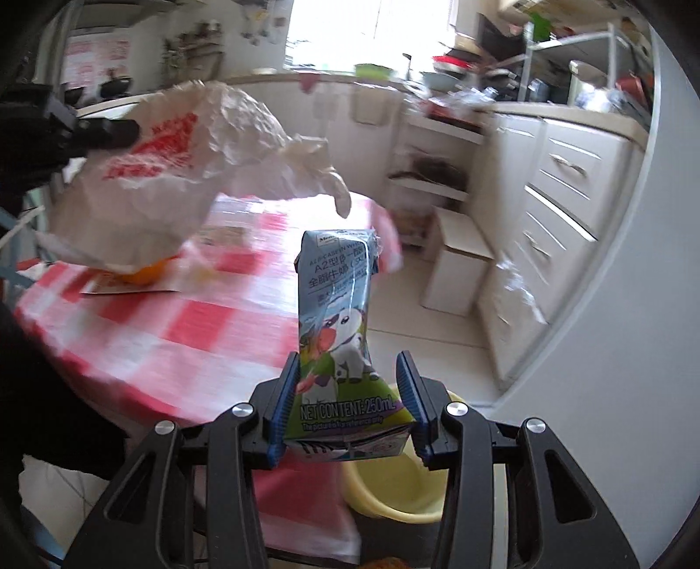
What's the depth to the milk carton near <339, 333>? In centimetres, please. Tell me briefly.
From where the picture was taken, the milk carton near <339, 333> is about 8.6 centimetres away.
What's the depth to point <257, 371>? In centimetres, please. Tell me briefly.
From where the picture was taken, point <257, 371> is about 18.4 centimetres away.
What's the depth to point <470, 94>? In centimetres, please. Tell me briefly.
From where the picture was taken, point <470, 94> is about 85.2 centimetres away.
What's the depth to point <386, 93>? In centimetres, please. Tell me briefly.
From where the picture was taken, point <386, 93> is about 94.1 centimetres away.
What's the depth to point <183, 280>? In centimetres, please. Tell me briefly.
From where the picture was taken, point <183, 280> is about 25.7 centimetres away.
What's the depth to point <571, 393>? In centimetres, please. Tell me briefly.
From where the picture was taken, point <571, 393> is about 24.8 centimetres away.
